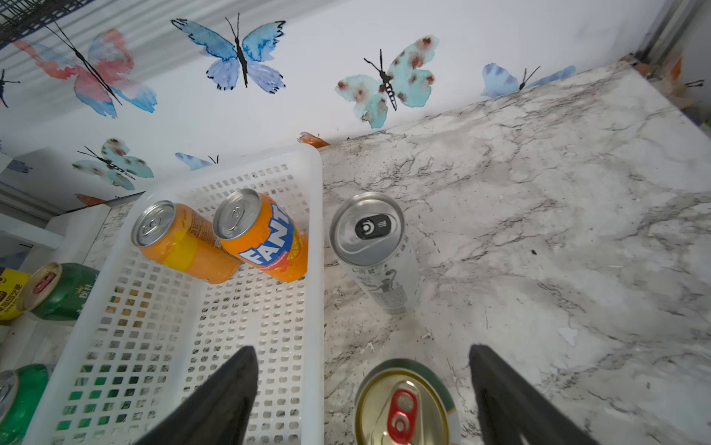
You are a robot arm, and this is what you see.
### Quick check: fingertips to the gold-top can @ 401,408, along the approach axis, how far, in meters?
About 0.021 m.

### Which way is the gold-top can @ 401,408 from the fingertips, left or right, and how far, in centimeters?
Right 2.5 cm.

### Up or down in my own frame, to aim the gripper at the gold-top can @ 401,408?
Down.

